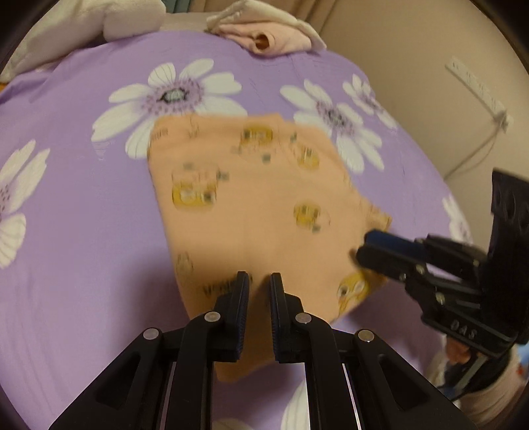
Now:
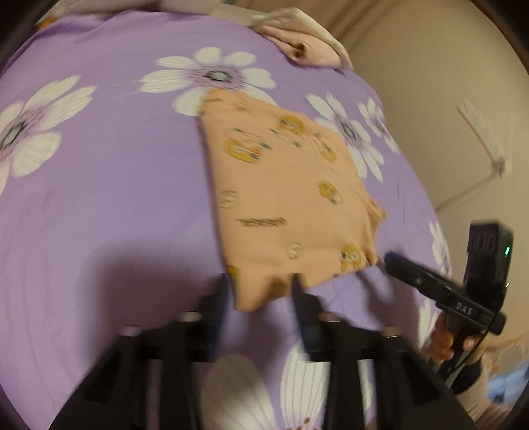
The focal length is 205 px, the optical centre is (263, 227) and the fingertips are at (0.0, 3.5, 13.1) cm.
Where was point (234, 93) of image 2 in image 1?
[185, 117]
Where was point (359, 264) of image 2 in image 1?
[364, 293]
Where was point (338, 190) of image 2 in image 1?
[322, 208]
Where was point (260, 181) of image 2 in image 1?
[216, 231]
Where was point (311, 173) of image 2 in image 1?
[284, 196]
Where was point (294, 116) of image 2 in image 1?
[261, 123]
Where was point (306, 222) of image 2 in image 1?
[283, 267]
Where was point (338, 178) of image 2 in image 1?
[321, 191]
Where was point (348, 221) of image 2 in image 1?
[343, 246]
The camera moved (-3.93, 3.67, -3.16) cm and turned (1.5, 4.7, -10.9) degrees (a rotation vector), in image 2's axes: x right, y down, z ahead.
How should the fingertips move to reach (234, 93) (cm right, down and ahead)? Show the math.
Match in image 1: (185, 117)
Lens distortion: too large to triangulate
Depth ≈ 21.0 cm
Right of the camera ≈ -3.5 cm
Down from the camera ≈ -16.4 cm
From the fingertips = (right, down, depth) - fingertips = (-3.5, -16.4, 21.0) - (0.0, 3.5, 13.1) = (-3.5, -19.9, 7.9) cm
Would closing now pinch that exact spot? no
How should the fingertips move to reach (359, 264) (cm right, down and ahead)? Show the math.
Match in image 1: (364, 293)
Lens distortion: too large to triangulate
Depth ≈ 18.5 cm
Right of the camera ≈ 9.5 cm
Down from the camera ≈ 3.7 cm
From the fingertips = (right, down, depth) - fingertips = (9.5, 3.7, 18.5) - (0.0, 3.5, 13.1) = (9.5, 0.2, 5.4) cm
Would closing now pinch that exact spot? no
